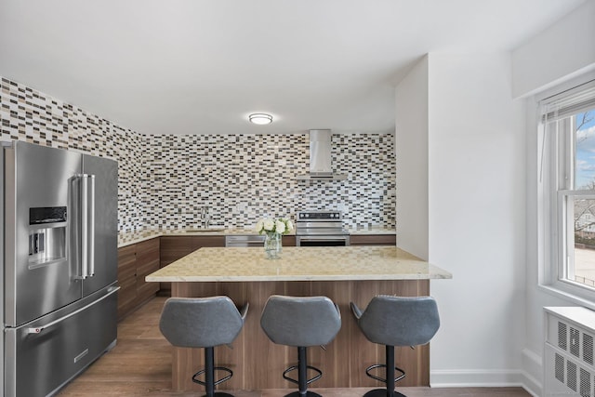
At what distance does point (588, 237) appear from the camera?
2.06m

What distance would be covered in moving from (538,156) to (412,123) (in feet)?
3.13

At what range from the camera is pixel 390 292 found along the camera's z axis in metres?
2.37

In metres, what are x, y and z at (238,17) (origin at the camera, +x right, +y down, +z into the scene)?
(-0.35, -1.08, 1.83)

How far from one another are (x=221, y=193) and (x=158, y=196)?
1053mm

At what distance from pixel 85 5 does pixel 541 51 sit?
287cm

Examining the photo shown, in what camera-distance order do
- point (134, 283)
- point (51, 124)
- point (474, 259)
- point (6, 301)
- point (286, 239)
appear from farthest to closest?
point (286, 239)
point (134, 283)
point (51, 124)
point (474, 259)
point (6, 301)

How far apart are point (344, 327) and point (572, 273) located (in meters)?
1.65

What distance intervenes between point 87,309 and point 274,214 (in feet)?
9.82

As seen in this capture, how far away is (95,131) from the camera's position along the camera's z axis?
3811 millimetres

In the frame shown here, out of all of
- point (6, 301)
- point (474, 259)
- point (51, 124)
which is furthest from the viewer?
point (51, 124)

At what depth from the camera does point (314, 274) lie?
208 cm

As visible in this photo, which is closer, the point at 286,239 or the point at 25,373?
the point at 25,373

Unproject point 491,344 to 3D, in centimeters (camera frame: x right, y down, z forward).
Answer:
(149, 112, 237)

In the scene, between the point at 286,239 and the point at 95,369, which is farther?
the point at 286,239

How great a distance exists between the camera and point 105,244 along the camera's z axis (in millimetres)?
2826

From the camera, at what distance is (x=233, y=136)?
5.17 m

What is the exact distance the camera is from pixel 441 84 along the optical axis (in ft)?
7.89

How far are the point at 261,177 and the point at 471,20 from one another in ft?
12.3

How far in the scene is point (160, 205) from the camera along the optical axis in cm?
516

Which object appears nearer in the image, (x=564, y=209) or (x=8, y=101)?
(x=564, y=209)

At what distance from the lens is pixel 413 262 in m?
2.39

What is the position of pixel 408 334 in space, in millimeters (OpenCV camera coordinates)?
(659, 805, 1829)
